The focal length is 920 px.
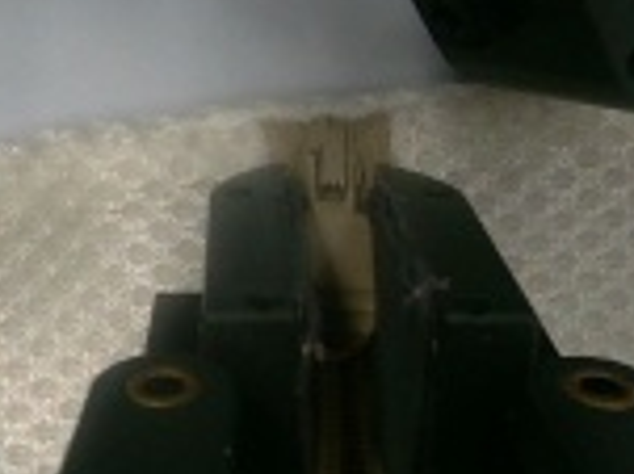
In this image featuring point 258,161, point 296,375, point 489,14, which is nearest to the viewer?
point 296,375

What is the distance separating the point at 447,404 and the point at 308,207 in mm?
33

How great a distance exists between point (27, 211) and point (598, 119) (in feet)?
0.245

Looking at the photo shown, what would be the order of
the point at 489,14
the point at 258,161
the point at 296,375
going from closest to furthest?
1. the point at 296,375
2. the point at 489,14
3. the point at 258,161

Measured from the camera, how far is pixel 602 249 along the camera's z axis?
0.119m

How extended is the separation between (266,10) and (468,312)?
68 mm

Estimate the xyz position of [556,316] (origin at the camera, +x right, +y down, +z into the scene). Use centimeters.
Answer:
(2.9, 1.0, 11.7)

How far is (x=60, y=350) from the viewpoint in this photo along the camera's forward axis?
11.1cm

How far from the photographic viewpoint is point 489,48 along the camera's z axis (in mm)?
97

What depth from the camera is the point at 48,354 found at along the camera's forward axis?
0.364 ft

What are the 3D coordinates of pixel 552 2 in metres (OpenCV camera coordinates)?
(0.022, -0.022, 0.086)

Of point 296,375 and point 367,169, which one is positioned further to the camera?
point 367,169

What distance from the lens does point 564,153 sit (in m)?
0.121

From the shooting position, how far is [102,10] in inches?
4.84

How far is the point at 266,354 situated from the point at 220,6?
0.068 metres

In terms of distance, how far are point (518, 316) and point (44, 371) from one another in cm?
6.4

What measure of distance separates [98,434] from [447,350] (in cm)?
2.6

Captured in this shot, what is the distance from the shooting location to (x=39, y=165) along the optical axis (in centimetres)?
11.4

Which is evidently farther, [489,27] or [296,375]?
[489,27]

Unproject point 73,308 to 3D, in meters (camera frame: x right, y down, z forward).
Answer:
(-0.030, 0.009, 0.112)

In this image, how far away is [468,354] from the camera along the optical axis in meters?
0.070

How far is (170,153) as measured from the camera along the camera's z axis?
0.381 ft
